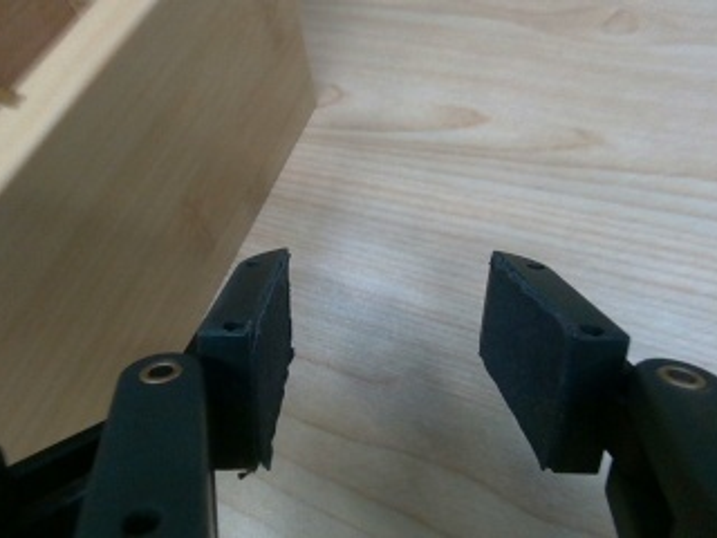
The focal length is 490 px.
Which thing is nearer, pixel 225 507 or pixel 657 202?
pixel 225 507

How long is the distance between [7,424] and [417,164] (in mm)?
126

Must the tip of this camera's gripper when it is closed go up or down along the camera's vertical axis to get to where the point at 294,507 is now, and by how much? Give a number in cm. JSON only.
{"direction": "down", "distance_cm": 4.8}

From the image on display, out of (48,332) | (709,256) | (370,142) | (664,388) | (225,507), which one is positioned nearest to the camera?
(664,388)

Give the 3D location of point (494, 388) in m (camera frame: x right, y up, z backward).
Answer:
(0.034, -0.030, -0.124)

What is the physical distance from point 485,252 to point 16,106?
115mm

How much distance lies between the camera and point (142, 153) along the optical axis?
3.86 inches

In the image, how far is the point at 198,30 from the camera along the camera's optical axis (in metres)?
0.104

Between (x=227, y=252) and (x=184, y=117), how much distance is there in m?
0.045

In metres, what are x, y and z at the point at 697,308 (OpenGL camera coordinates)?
(0.088, -0.010, -0.129)

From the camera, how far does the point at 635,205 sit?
145mm

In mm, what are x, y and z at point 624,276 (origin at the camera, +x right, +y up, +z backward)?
(72, -2, -135)

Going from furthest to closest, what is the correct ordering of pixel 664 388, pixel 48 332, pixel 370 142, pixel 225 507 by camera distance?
1. pixel 370 142
2. pixel 225 507
3. pixel 48 332
4. pixel 664 388

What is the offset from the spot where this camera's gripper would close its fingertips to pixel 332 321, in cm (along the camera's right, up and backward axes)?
(-1.2, -0.6, -2.3)

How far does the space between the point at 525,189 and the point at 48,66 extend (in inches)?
4.94

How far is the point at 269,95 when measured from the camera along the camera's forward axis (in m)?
0.141

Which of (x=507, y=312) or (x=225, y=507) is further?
(x=225, y=507)

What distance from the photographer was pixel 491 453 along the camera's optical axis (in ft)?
0.383

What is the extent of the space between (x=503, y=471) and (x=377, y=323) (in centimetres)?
4.7

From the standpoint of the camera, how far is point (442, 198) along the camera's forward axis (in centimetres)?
15.1

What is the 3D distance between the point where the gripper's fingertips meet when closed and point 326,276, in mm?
33

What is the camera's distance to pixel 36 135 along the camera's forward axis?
7.6 centimetres

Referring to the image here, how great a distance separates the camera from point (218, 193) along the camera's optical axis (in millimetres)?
129

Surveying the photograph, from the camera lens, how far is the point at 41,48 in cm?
15.1

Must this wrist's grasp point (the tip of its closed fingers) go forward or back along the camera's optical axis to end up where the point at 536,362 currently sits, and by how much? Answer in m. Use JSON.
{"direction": "back", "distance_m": 0.033}
